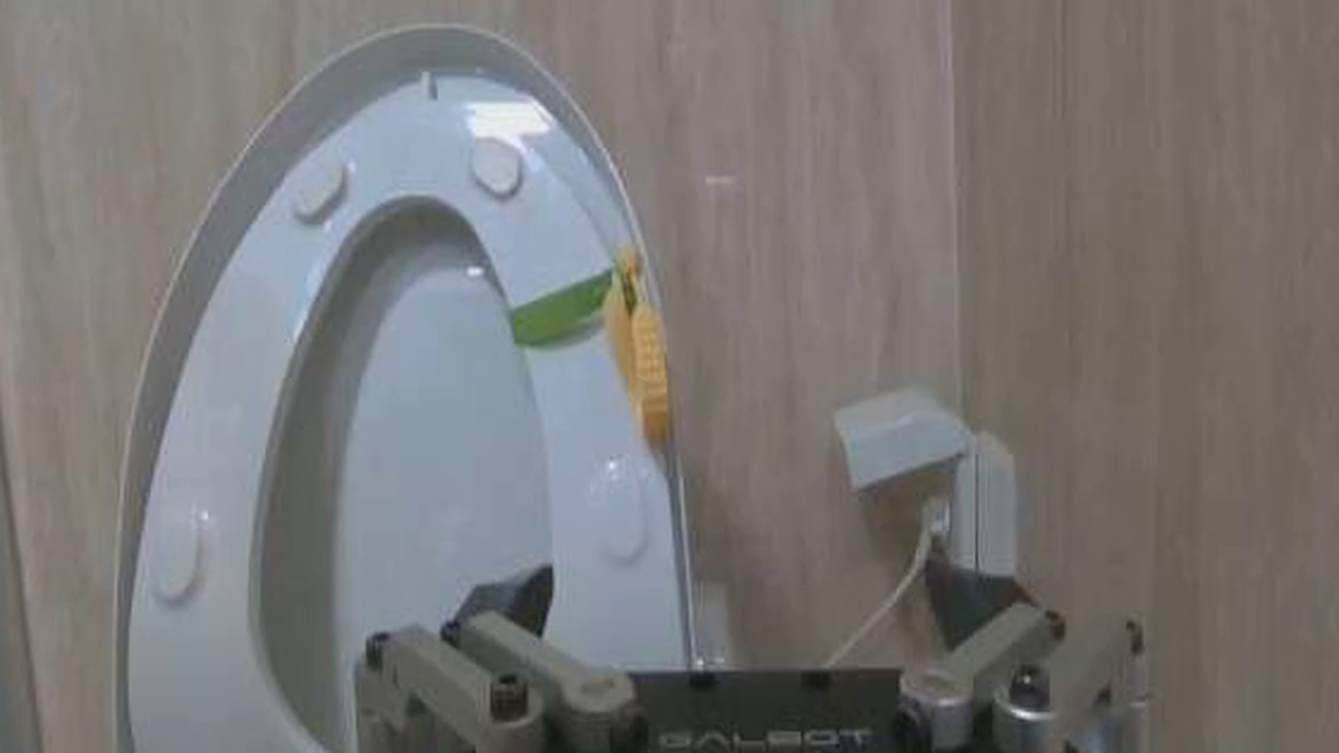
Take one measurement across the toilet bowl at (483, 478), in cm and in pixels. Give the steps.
True size ≈ 37.9 cm
Edge pixels: (128, 460), (680, 488)
Size in pixels = √((680 - 128)² + (488 - 460)²) = 553 px
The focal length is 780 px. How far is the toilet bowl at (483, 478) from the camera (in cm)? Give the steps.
Distance = focal length × true size / size in pixels = 780 × 37.9 / 553 = 53.5 cm
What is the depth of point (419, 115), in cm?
57.9
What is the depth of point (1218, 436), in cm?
42.1
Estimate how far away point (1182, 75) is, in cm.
44.6
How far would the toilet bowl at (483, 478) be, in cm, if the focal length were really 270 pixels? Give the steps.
Distance = focal length × true size / size in pixels = 270 × 37.9 / 553 = 18.5 cm
